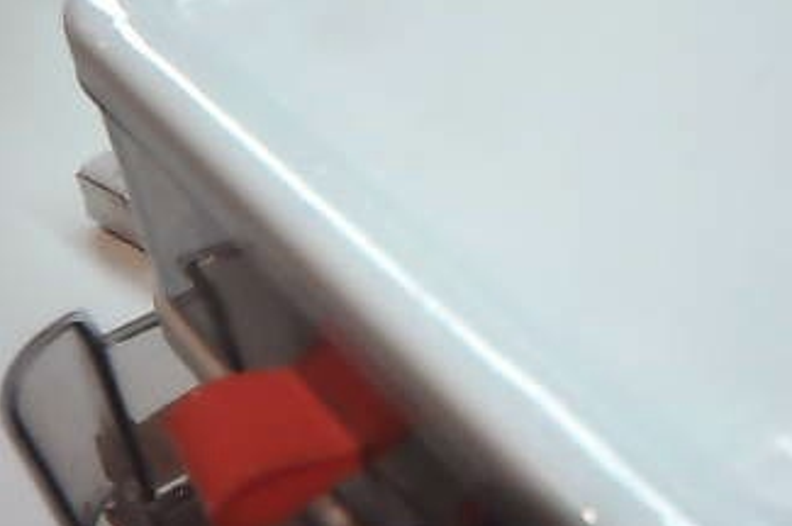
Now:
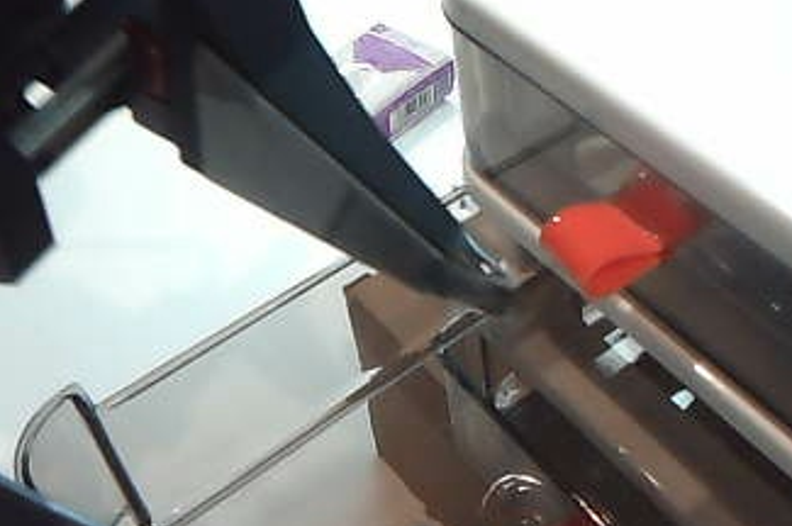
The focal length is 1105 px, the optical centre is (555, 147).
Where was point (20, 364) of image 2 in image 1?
out of view
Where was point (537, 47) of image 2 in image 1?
[173, 130]
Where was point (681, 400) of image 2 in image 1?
out of view
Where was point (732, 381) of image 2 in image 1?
out of view
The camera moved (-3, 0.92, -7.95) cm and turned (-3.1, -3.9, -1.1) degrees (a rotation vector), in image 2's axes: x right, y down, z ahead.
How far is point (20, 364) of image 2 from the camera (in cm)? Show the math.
Match in image 1: out of view, so can't triangulate
Depth by eye ~ 46.2 cm
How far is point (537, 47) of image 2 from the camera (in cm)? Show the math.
Match in image 1: (173, 130)
Lens distortion: small
With the camera's turn undone = (173, 130) rotated by (3.1, 3.9, 1.1) degrees = (256, 65)
Shift in x = 256 - 537 = -281 px
Pixels from centre = 256 - 555 = -299 px
Depth = (focal length * move right - pixels from centre * move ahead) / shift = (1105 * (-3) - (-299) * (-7.95)) / (-281) = (-3315 - 2377.05) / (-281) = -5692.05 / (-281) = 20.3 cm
